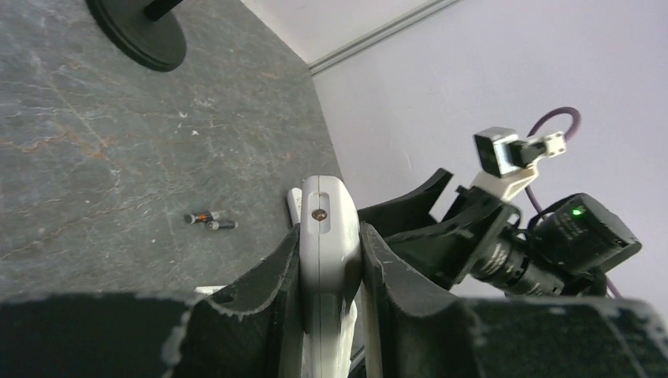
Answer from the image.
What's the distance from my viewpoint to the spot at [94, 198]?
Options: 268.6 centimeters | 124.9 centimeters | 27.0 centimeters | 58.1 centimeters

27.0 centimeters

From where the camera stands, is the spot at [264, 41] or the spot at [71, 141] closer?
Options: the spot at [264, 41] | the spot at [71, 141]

the spot at [71, 141]

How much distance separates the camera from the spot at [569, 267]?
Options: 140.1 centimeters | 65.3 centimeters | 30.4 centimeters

30.4 centimeters

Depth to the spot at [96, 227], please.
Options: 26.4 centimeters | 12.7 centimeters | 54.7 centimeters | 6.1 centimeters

26.4 centimeters

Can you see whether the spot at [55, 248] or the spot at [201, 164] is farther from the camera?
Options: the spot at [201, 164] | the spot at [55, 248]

the spot at [201, 164]

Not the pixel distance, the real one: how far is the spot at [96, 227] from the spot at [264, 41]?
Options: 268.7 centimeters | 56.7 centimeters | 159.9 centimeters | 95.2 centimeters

56.7 centimeters

